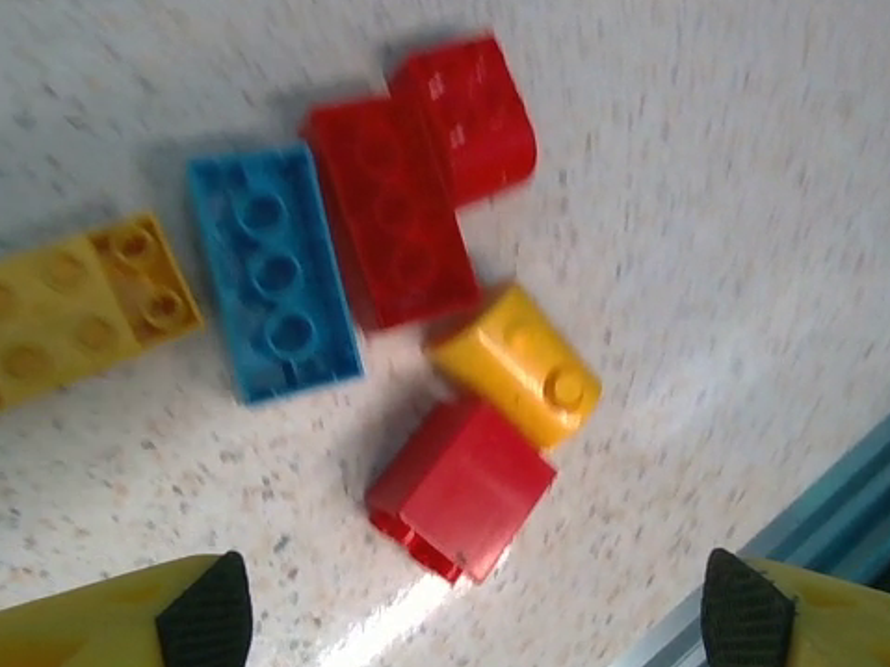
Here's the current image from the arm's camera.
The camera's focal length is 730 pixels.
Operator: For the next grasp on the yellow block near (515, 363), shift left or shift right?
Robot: Going by the photo, right.
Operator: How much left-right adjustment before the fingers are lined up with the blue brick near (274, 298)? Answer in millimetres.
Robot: Best guess: 53mm left.
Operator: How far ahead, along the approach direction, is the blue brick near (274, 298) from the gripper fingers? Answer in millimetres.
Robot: It's 100mm.
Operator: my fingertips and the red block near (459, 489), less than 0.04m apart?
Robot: No.
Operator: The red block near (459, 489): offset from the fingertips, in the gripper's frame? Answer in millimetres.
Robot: Shift 5mm left, 52mm down and 84mm forward.
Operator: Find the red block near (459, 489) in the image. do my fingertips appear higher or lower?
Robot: In the image, the fingertips appear lower than the red block near (459, 489).
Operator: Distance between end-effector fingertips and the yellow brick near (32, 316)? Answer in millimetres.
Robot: About 129mm straight-line.
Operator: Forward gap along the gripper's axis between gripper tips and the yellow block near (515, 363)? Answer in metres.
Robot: About 0.11m along the axis.
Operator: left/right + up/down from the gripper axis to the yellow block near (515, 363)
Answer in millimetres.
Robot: The gripper should go 10mm right and 29mm down.
